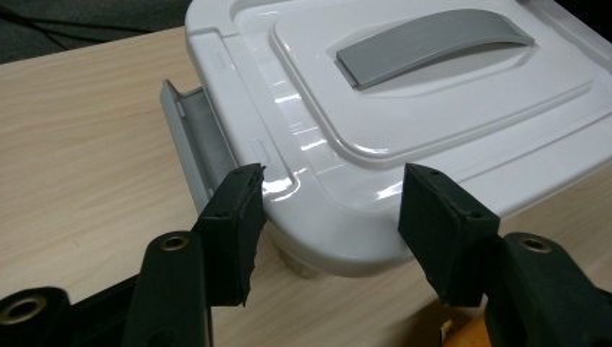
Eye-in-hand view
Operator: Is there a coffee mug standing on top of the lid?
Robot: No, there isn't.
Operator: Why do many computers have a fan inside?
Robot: The fan moves air through the computer to keep its parts from overheating.
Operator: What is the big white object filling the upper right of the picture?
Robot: A plastic container with a lid
Operator: In this image, which is closer: the point at x=195, y=136 or pixel x=171, y=155? Answer in a sentence.
Robot: Of the two, the point at x=195, y=136 and pixel x=171, y=155, the one nearest the camera is the point at x=195, y=136.
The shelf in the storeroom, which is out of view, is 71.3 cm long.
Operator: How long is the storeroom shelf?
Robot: 71.3 cm
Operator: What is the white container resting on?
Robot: A light wood-look surface
Operator: Please determine how far apart the flat grey handle at x=433, y=44 and the point at x=195, y=136 are. Answer in a sentence.
Robot: A straight line from the flat grey handle at x=433, y=44 to the point at x=195, y=136 would be 5.8 inches long.
Operator: please estimate depth for pixel x=332, y=153
Answer in a sentence.
Robot: Seen from the camera, pixel x=332, y=153 lies at a depth of 6.0 inches.
